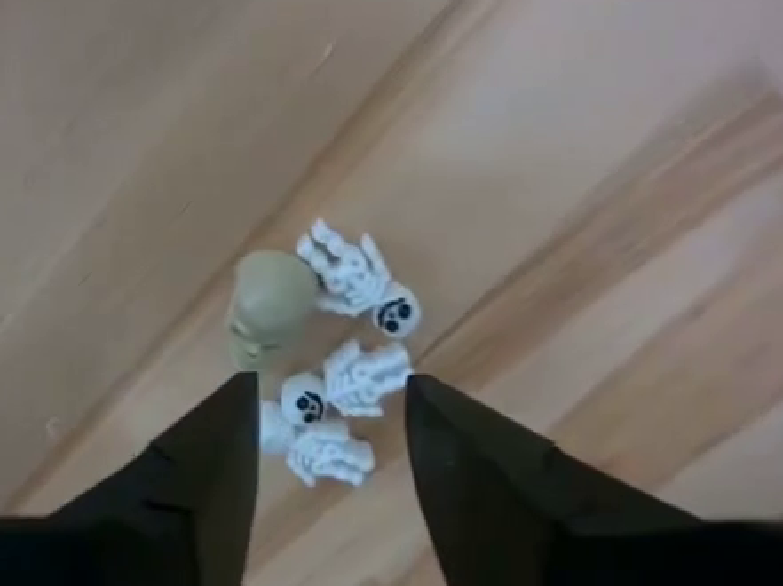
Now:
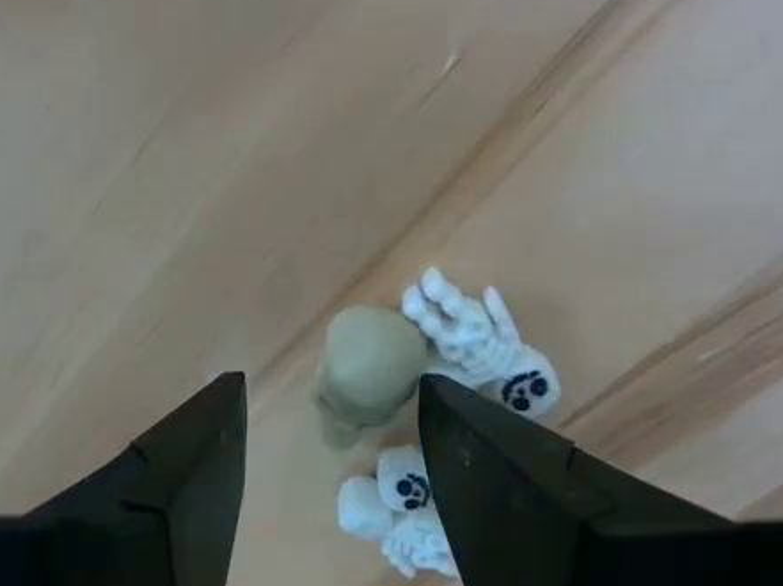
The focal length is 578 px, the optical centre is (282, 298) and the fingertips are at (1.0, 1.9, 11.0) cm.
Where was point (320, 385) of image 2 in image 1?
[232, 316]
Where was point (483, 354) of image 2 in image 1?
[361, 286]
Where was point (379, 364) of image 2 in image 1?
[279, 298]
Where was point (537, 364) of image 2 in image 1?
[403, 294]
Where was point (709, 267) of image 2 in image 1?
[530, 214]
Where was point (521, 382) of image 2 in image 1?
[391, 308]
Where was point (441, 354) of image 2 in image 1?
[328, 287]
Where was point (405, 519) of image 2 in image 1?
[305, 432]
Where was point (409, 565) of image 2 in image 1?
[309, 474]
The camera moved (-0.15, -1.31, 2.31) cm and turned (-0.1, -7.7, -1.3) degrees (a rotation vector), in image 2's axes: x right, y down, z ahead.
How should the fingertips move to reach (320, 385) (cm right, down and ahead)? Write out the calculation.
Same point in image 1: (232, 316)
Lens distortion: small
Without the rotation = (232, 316) rotated by (0.1, 7.7, 1.3) degrees = (309, 315)
Parallax in y = 315 - 385 = -70 px
Pixels from centre = 315 - 298 = 17 px
Depth = (focal length × move down - pixels from centre × move ahead) / parallax = (578 × (-1.31) - 17 × 2.31) / (-70) = (-757.18 - 39.27) / (-70) = -796.45 / (-70) = 11.4 cm
Right of the camera = (x - centre x) × depth / focal length = (320 - 282) × 11.4 / 578 = 0.7 cm
Down from the camera = (y - centre y) × depth / focal length = (385 - 298) × 11.4 / 578 = 1.7 cm
From the fingertips = (right, down, depth) - fingertips = (0.7, 1.7, 11.4) - (1.0, 1.9, 11.0) = (-0.3, -0.2, 0.4) cm
Is that point where the fingertips would close? yes
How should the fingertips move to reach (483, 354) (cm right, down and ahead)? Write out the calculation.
Same point in image 1: (361, 286)
Lens distortion: small
Without the rotation = (361, 286) rotated by (0.1, 7.7, 1.3) degrees = (442, 287)
Parallax in y = 287 - 354 = -67 px
Pixels from centre = 287 - 298 = -11 px
Depth = (focal length × move down - pixels from centre × move ahead) / parallax = (578 × (-1.31) - (-11) × 2.31) / (-67) = (-757.18 - (-25.41)) / (-67) = -731.77 / (-67) = 10.9 cm
Right of the camera = (x - centre x) × depth / focal length = (483 - 282) × 10.9 / 578 = 3.8 cm
Down from the camera = (y - centre y) × depth / focal length = (354 - 298) × 10.9 / 578 = 1.1 cm
From the fingertips = (right, down, depth) - fingertips = (3.8, 1.1, 10.9) - (1.0, 1.9, 11.0) = (2.8, -0.8, -0.1) cm
Is that point where the fingertips would close? maybe
